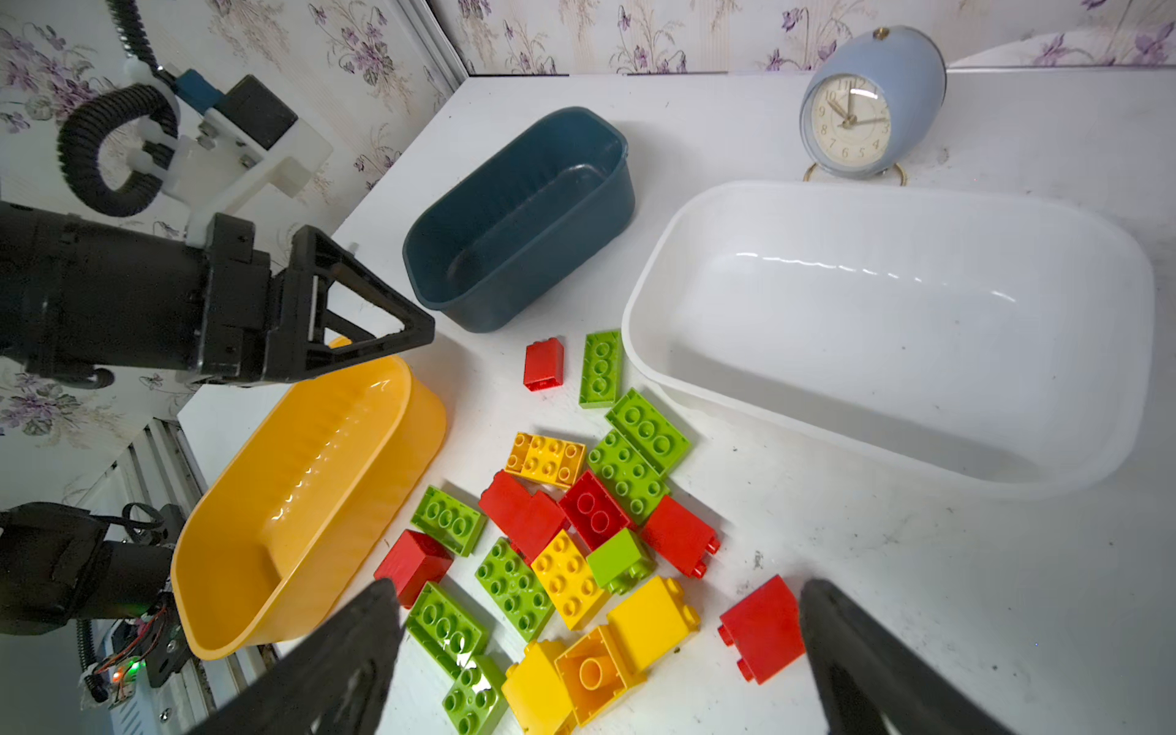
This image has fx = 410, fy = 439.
the green lego located at [508, 580] width estimate	3.5 centimetres
the green lego located at [508, 580] camera distance	29.4 centimetres
line length the red lego located at [761, 623] to the white container located at [928, 327]	20.8 centimetres
greater camera distance (the white container, the red lego located at [761, 623])	the white container
